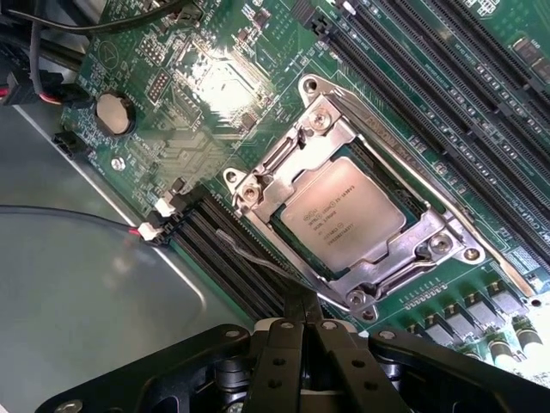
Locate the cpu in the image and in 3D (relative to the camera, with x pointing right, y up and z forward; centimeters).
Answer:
(342, 214), at (2.9, -0.2, 14.5)

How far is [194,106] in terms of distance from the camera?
160 mm

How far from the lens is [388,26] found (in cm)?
11.8

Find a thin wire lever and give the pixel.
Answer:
(248, 255)

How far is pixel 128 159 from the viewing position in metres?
0.186

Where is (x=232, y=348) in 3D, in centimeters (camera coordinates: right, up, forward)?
(-1.2, -4.0, 9.9)

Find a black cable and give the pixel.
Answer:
(51, 212)

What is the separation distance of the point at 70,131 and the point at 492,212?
0.215 meters

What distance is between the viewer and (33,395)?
0.119 meters

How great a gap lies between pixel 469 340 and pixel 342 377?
0.105 metres

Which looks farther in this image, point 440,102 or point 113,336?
point 113,336

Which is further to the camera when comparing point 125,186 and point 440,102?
point 125,186

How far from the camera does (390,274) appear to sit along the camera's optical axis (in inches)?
5.87

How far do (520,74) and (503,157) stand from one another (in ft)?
0.090

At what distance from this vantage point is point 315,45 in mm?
132

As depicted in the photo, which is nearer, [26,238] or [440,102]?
[440,102]

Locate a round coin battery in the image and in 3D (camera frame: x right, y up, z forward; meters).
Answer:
[115,114], at (-0.081, 0.049, 0.171)

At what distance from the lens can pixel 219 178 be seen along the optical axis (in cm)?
17.0

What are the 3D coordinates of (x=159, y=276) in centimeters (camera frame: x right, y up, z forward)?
(-6.3, -3.6, 18.5)

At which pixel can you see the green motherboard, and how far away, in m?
[185, 94], 0.159 m

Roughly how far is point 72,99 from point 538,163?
0.205 m

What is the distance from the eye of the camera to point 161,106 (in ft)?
0.545
